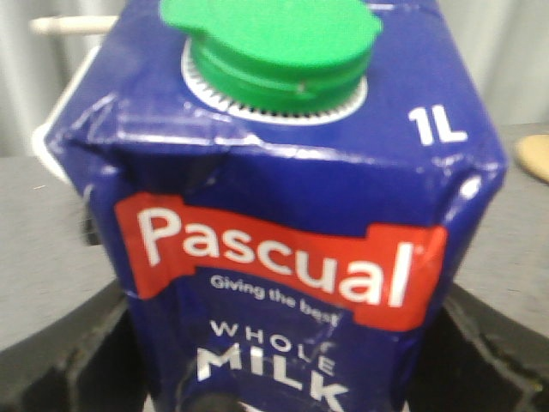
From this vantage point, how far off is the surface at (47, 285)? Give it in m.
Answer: 0.338
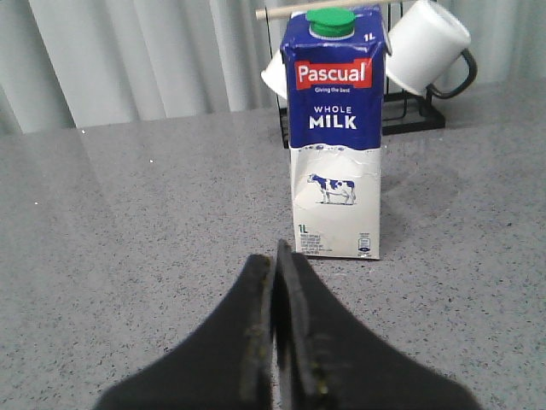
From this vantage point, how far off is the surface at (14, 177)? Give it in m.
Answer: 0.636
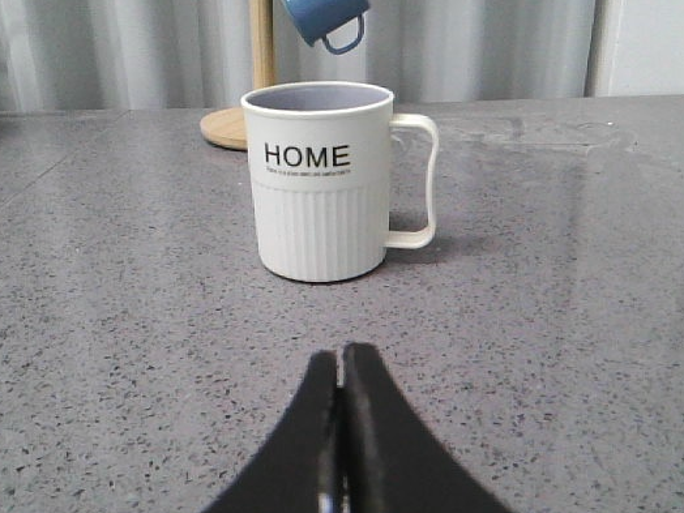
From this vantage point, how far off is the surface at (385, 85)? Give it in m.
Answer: 0.798
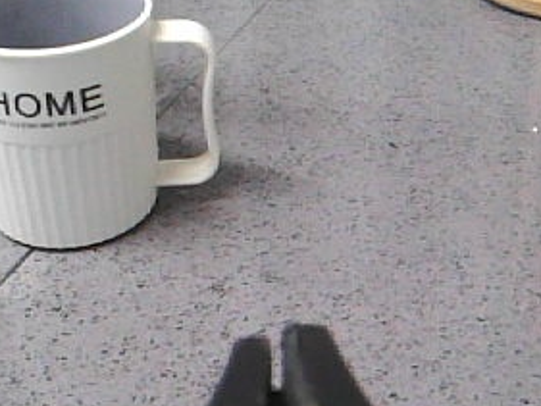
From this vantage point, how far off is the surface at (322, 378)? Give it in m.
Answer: 0.101
